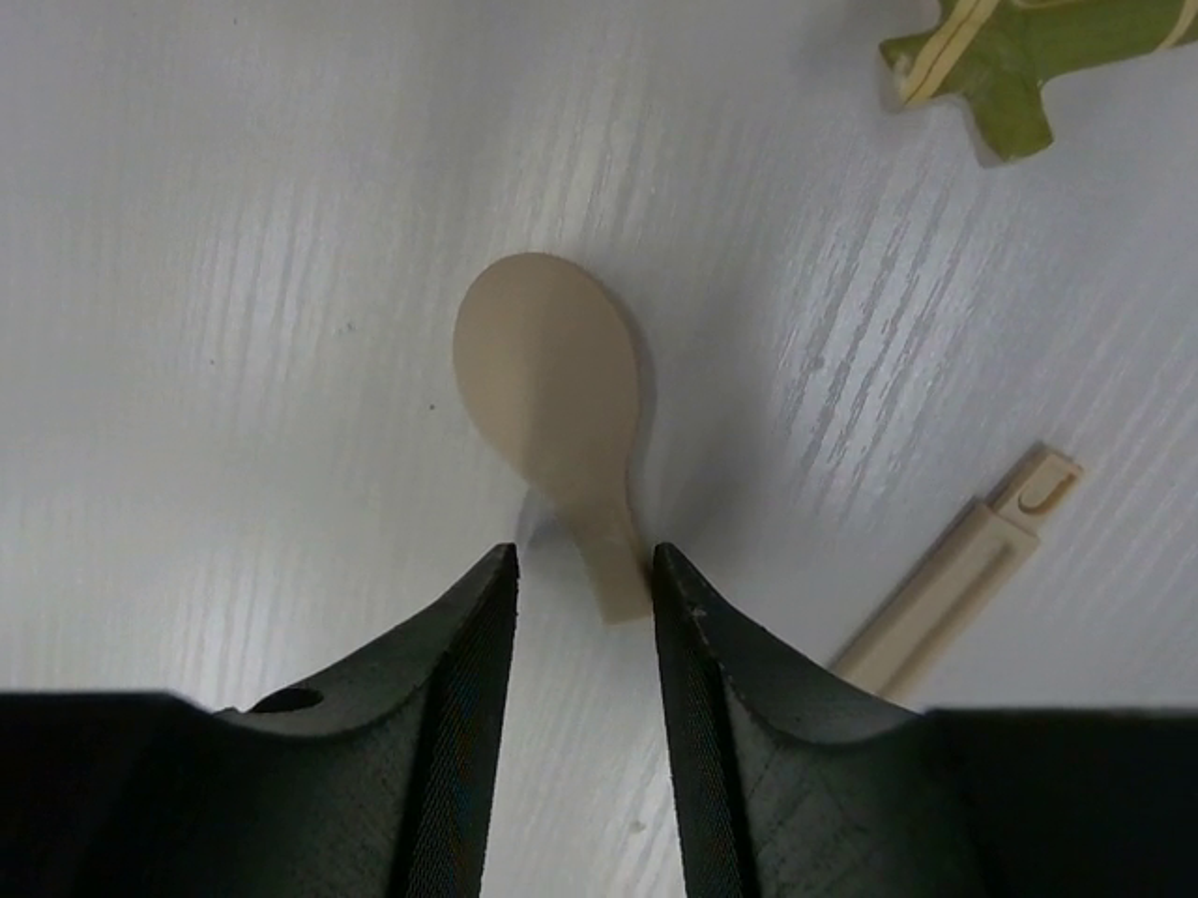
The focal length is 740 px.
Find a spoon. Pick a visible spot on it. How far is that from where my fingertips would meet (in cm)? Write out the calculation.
Where the fingertips would meet: at (580, 554), depth ≈ 14.9 cm
Spoon: at (543, 345), depth ≈ 13.9 cm
Forward = object depth − fingertip depth = 13.9 − 14.9 = -1.0 cm
Right of the fingertips ≈ -0.7 cm
Down from the fingertips ≈ -4.1 cm
Straight-line distance = √(forward² + right² + down²) = √((-1.0)² + (-0.7)² + (-4.1)²) = 4.3 cm
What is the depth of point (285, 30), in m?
0.13
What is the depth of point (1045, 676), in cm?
15.1
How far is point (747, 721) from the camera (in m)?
0.07
